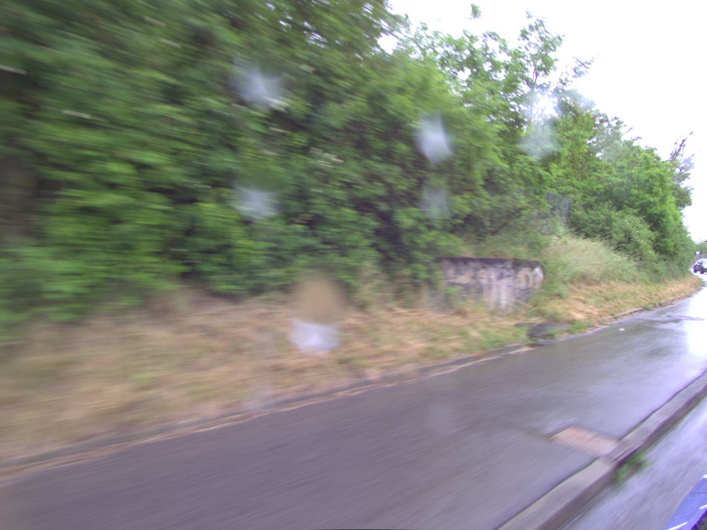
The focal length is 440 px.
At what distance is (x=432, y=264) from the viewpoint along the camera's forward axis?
736cm

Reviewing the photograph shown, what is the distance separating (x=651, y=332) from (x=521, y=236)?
3.22 meters

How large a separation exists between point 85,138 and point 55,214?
75 cm

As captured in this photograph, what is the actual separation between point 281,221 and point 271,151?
0.78 m

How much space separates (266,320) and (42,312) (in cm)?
203

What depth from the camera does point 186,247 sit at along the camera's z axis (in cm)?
461

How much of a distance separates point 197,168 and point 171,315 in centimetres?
146

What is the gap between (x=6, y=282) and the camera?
352 centimetres

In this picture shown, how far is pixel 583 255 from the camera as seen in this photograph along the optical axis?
11407 millimetres

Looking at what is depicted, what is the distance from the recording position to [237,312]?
15.7 feet

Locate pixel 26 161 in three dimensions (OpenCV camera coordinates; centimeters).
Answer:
(-287, -87, 393)

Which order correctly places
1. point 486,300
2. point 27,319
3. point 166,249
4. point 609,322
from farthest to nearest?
1. point 609,322
2. point 486,300
3. point 166,249
4. point 27,319

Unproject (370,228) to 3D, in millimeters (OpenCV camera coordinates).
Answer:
(268, -572, 7010)

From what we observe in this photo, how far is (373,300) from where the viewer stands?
20.7 feet

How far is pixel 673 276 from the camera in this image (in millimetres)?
18851

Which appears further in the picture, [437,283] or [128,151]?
[437,283]

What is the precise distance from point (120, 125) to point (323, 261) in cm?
265

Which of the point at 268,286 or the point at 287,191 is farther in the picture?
the point at 287,191

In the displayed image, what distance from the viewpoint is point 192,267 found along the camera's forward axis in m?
4.75

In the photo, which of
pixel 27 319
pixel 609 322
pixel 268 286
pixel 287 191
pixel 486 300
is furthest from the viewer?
pixel 609 322

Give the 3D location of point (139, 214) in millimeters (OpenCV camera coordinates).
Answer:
(-1974, -445, 4102)

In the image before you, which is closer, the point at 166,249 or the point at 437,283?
the point at 166,249

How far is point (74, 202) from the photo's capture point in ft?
12.5
